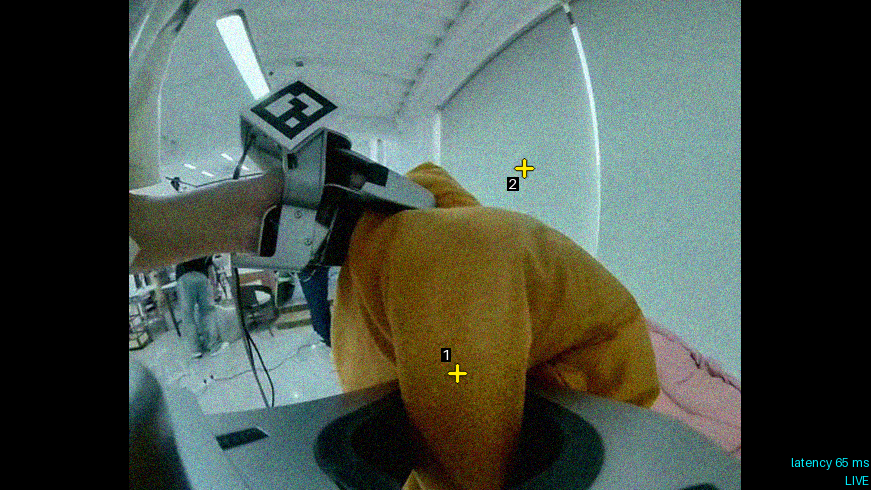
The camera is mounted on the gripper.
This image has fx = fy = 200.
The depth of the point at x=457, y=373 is 0.07 metres.
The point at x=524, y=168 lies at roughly 1.15 metres from the camera.
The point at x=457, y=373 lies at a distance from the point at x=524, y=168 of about 1.34 metres.
